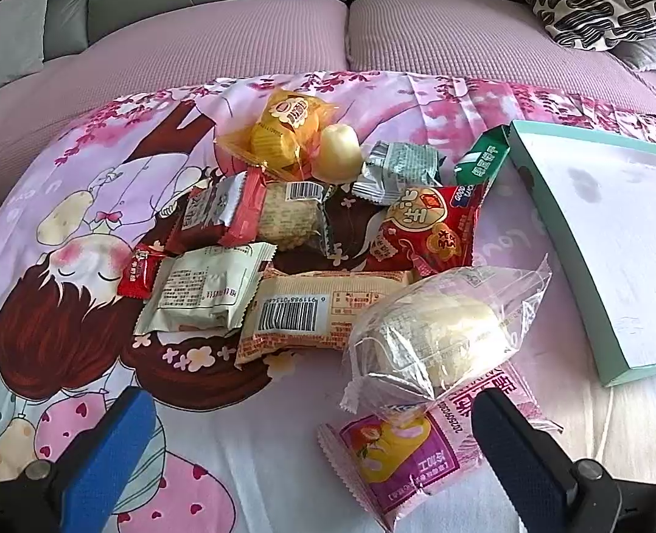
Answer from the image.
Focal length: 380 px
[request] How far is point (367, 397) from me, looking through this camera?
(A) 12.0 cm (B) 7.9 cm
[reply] (A) 12.0 cm
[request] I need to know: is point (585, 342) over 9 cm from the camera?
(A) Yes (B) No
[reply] (A) Yes
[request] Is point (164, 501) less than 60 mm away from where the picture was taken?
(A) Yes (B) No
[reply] (B) No
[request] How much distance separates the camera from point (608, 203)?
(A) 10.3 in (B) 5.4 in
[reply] (A) 10.3 in
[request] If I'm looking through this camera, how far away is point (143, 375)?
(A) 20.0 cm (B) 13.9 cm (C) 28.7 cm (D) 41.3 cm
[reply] (A) 20.0 cm
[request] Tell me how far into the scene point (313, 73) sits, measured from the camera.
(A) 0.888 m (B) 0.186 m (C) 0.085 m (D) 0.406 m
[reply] (D) 0.406 m
